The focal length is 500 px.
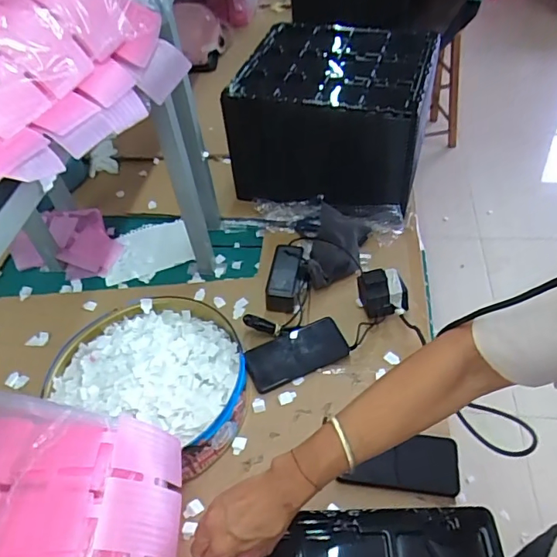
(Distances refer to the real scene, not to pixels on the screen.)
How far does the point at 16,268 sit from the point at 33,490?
640 millimetres

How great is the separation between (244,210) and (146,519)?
705mm

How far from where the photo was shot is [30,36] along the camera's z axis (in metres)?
0.50

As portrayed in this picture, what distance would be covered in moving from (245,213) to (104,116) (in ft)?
1.84

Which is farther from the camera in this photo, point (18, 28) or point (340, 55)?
point (340, 55)

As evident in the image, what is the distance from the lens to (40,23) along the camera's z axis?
1.676 feet

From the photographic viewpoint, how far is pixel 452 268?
191.8cm

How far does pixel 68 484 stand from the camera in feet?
1.72

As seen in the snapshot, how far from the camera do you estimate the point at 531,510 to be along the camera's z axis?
126.7 cm

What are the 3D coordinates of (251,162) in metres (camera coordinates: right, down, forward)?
(-0.055, -0.240, 1.028)

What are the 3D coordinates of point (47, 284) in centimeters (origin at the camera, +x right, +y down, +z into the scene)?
(-46.9, 1.2, 100.7)

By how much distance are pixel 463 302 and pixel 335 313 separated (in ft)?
3.80

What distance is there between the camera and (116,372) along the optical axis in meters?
0.77

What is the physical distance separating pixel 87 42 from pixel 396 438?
53.0 centimetres

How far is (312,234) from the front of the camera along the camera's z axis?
1.00 m

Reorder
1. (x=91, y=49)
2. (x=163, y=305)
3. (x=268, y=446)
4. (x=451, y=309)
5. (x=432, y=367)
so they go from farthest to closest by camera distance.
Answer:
1. (x=451, y=309)
2. (x=163, y=305)
3. (x=268, y=446)
4. (x=91, y=49)
5. (x=432, y=367)

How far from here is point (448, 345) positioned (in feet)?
1.52

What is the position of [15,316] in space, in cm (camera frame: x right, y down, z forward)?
(-50.6, 7.4, 95.6)

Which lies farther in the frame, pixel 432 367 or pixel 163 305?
pixel 163 305

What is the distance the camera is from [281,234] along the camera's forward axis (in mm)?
1044

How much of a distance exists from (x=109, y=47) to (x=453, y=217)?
171.2 centimetres

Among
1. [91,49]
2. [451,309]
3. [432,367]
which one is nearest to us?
[432,367]

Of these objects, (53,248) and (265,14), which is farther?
(265,14)
